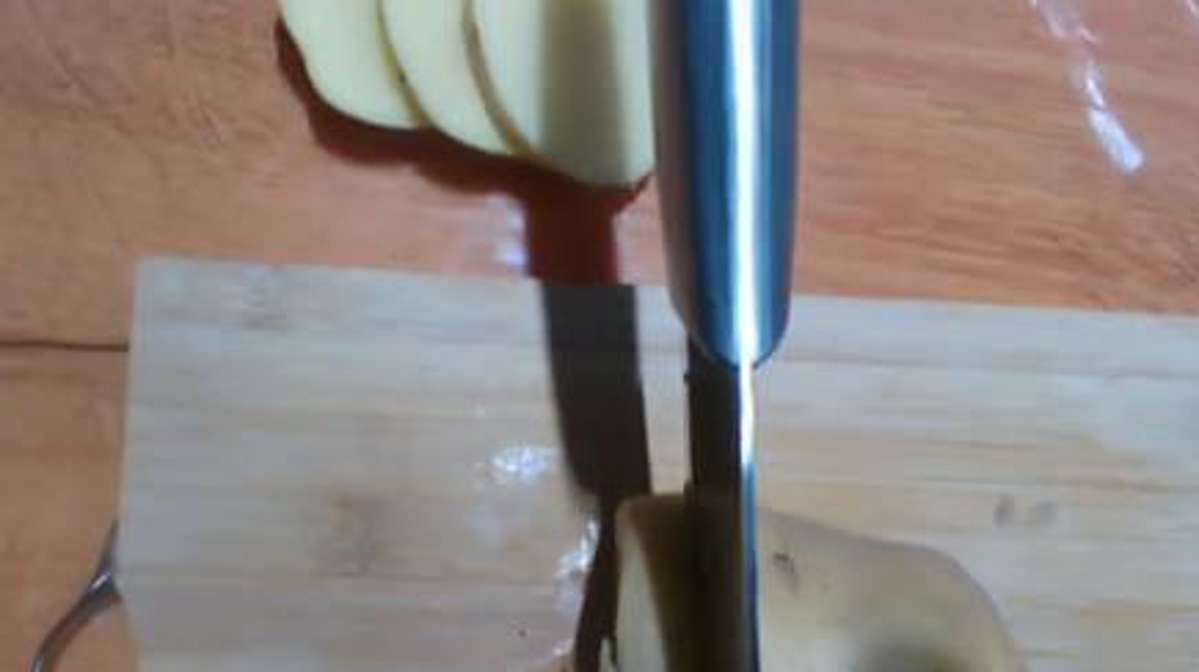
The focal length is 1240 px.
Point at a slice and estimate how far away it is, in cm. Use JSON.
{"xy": [351, 75], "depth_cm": 29.4}
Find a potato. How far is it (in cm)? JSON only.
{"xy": [425, 45], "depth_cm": 28.9}
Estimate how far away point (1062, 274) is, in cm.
33.2
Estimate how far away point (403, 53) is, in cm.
28.7
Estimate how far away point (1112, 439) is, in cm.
31.1
